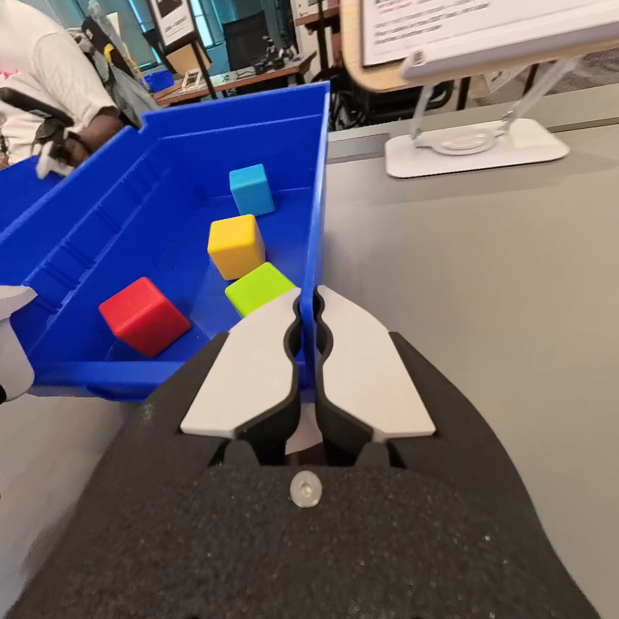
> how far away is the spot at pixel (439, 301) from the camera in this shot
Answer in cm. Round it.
23 centimetres
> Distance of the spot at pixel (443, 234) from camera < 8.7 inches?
No
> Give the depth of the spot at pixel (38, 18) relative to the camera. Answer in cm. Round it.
76 centimetres
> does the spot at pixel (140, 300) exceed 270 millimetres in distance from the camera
No
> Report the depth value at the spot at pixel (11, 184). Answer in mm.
566 millimetres
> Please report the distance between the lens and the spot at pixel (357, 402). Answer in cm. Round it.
7 centimetres
